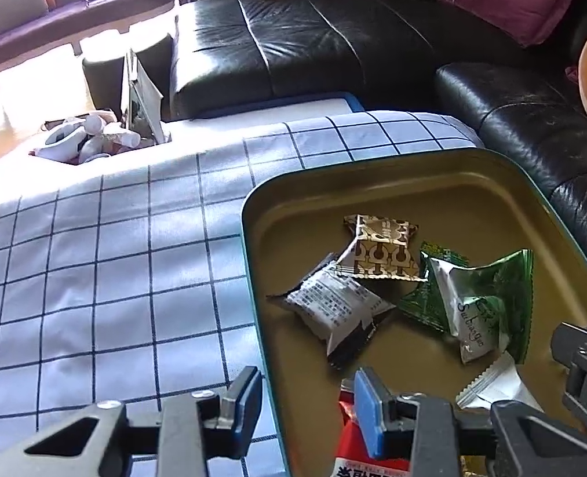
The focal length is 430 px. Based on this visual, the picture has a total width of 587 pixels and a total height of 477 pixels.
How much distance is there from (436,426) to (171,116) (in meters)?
1.104

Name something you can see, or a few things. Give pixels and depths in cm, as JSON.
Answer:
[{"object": "purple settee", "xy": [29, 30], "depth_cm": 177.8}, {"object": "checked tablecloth", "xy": [40, 262], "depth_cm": 28.2}, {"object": "black leather corner sofa", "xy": [330, 47], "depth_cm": 110.2}]

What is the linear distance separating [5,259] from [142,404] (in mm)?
176

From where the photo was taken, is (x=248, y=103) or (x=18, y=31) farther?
(x=18, y=31)

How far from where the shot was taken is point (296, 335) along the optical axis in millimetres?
239

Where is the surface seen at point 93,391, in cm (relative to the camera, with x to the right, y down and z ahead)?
(-11.8, 8.6, 22.1)

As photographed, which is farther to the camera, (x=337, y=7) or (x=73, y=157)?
(x=337, y=7)

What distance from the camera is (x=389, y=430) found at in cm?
9.0

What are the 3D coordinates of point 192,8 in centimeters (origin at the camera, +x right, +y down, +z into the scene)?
(-43.6, -98.3, 162.3)

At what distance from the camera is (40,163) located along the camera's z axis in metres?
0.537

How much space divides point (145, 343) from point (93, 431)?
17.0cm

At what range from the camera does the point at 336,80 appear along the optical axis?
1.074m

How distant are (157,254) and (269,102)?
850 millimetres

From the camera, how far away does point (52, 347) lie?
0.239m

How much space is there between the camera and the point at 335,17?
1.285m

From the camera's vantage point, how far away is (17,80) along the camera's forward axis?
228.1 centimetres

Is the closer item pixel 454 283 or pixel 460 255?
pixel 454 283

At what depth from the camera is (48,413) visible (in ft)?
0.688
